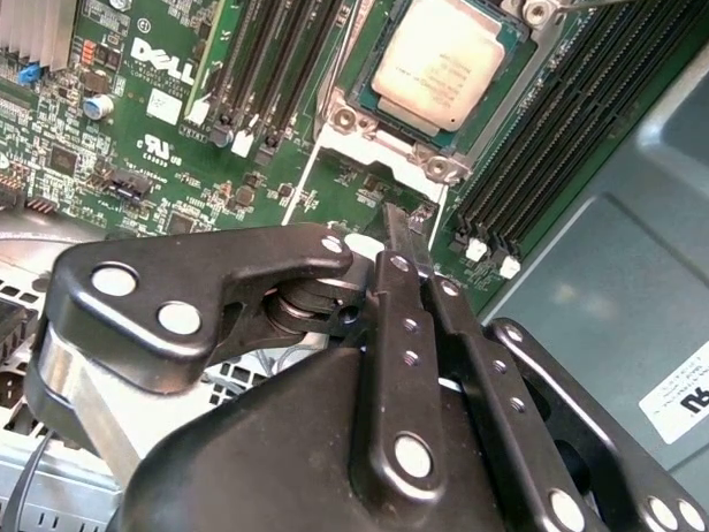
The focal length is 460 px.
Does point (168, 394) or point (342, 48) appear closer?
point (168, 394)

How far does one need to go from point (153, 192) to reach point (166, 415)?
175mm

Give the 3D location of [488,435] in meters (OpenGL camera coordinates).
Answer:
(0.024, -0.030, -0.080)

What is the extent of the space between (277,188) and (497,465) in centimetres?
16.7

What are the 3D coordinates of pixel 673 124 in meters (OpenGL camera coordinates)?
(0.132, 0.058, -0.185)

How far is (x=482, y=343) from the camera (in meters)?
0.10

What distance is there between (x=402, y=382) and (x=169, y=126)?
0.569ft

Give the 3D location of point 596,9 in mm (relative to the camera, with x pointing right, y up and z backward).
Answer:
(93, 99, -172)

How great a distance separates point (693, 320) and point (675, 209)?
1.78 inches

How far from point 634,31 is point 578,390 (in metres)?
0.15

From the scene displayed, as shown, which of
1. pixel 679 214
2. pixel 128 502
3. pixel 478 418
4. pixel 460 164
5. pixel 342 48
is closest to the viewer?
pixel 128 502

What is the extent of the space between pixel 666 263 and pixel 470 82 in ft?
0.32

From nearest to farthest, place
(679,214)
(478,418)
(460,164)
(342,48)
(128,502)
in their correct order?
(128,502)
(478,418)
(679,214)
(342,48)
(460,164)

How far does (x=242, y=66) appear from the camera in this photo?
0.596 ft

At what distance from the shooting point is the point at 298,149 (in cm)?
20.4

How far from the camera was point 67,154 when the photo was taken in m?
0.21

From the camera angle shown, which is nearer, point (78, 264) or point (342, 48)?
point (78, 264)

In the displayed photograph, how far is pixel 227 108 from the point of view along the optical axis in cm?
18.4

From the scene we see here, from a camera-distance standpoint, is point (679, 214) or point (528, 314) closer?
point (679, 214)

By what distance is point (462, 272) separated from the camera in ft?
0.78

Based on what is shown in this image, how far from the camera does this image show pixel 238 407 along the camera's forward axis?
0.07 m

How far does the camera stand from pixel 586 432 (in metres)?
0.10

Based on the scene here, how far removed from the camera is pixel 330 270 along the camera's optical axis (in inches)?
4.15
